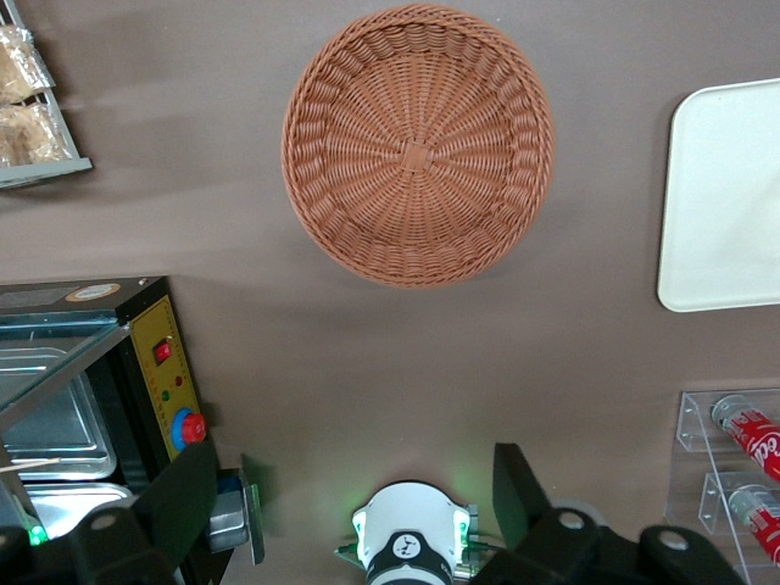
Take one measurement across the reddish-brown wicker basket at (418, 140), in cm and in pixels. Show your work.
True size ~ 28.6 cm
Edge pixels: (283, 146), (552, 146)
Size in the image = 552 - 283 = 269 px
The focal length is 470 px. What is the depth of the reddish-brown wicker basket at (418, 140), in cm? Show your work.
Depth = focal length * true size / size in the image = 470 * 28.6 / 269 = 50.0 cm
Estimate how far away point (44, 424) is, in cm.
62.1
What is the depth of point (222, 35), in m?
0.526
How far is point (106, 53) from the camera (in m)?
0.540
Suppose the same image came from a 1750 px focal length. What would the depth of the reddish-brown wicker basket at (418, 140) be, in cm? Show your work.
Depth = focal length * true size / size in the image = 1750 * 28.6 / 269 = 186.1 cm
